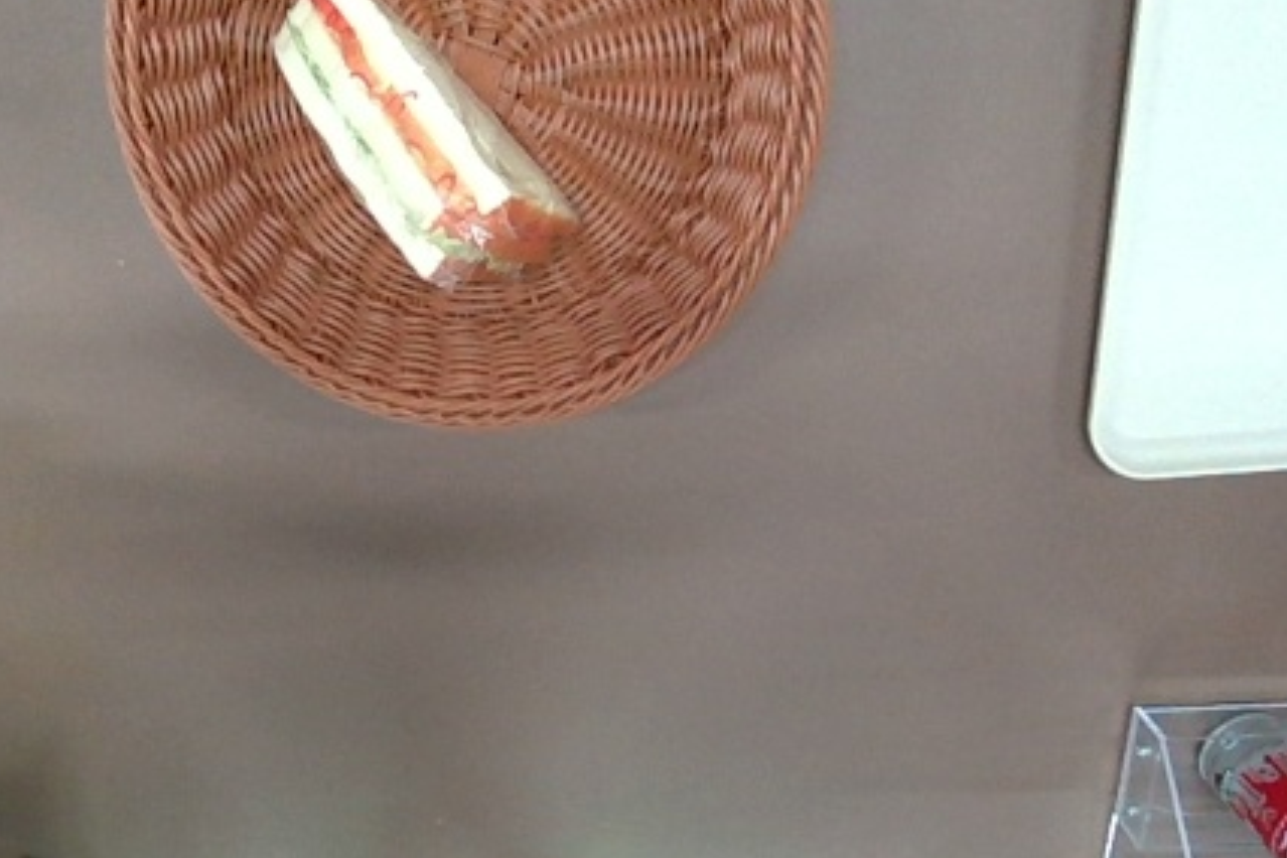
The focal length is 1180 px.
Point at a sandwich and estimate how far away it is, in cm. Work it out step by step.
Pixel: (424, 152)
Edges: (349, 178), (463, 83)
Size in the image = sqrt((463 - 349)^2 + (178 - 83)^2) = 148 px
Actual size ≈ 5.7 cm
Depth = focal length * actual size / size in the image = 1180 * 5.7 / 148 = 45.4 cm
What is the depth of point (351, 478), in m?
0.605
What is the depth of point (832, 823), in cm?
69.8
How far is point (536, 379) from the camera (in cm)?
53.7
